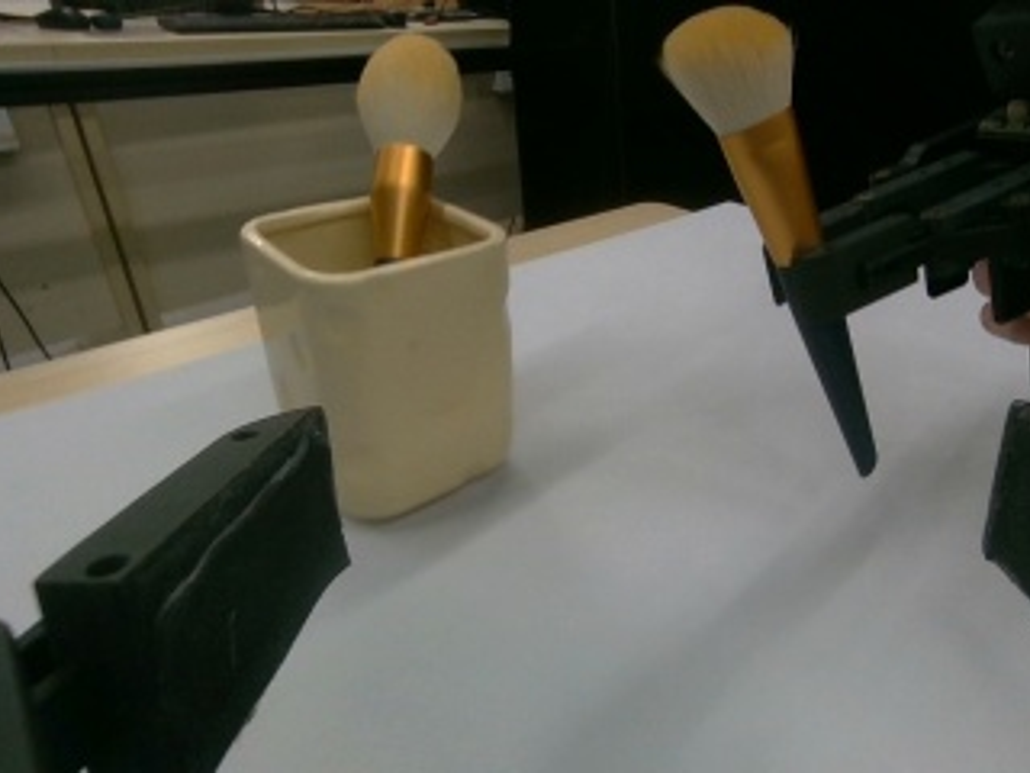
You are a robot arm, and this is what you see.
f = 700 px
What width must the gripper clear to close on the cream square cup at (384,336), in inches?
3.7 inches
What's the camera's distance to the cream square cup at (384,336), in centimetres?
23.8 centimetres
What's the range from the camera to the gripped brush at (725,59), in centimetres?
18.6 centimetres
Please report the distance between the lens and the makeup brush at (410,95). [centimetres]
27.2 centimetres
